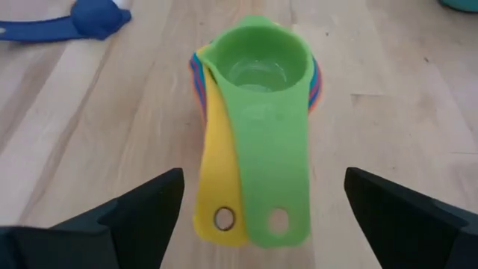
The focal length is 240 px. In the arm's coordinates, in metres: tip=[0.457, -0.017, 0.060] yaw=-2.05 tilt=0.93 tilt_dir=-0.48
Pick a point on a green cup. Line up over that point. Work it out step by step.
Green cup: at (266, 67)
Where the gripper would land: (263, 177)
Offset right in the picture ≈ 0.007 m
Offset up in the picture ≈ 0.080 m
Picture right, in the arm's axes = (cos(yaw), sin(yaw)) = (cos(-2.05), sin(-2.05)) = (-0.461, -0.887)
Picture up, in the arm's axes = (-sin(yaw), cos(yaw)) = (0.887, -0.461)
Move = offset right × picture right + offset up × picture up = 0.007 × (-0.461, -0.887) + 0.080 × (0.887, -0.461) = (0.068, -0.043) m
Target = tip + move = (0.457, -0.017) + (0.068, -0.043) = (0.525, -0.060) m
Distance to move = √(0.068² + (-0.043)²) = 0.080 m
Lined up already (within 0.02 m)? 0.080 ≥ 0.02, so no
